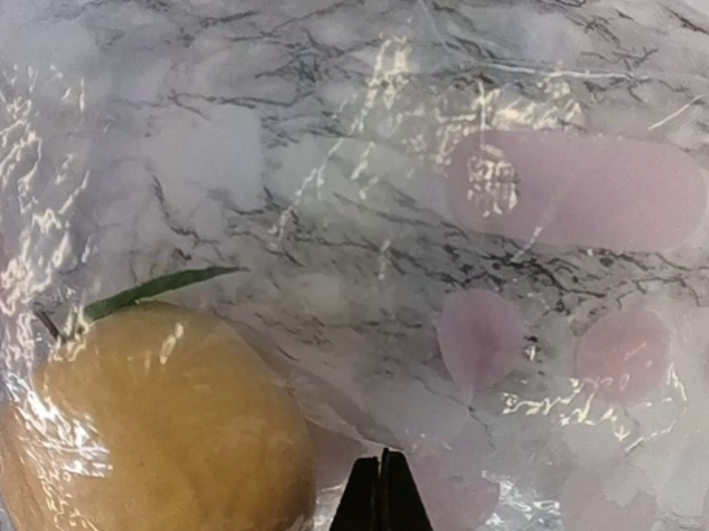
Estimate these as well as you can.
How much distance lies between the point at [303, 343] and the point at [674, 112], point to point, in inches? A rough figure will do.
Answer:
5 inches
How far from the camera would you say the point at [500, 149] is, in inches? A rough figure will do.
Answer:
4 inches
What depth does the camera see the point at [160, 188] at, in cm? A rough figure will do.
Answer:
13 centimeters
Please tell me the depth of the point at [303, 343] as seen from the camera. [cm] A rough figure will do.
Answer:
12 centimeters
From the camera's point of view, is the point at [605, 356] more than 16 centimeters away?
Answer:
no
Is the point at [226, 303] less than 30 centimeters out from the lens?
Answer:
yes
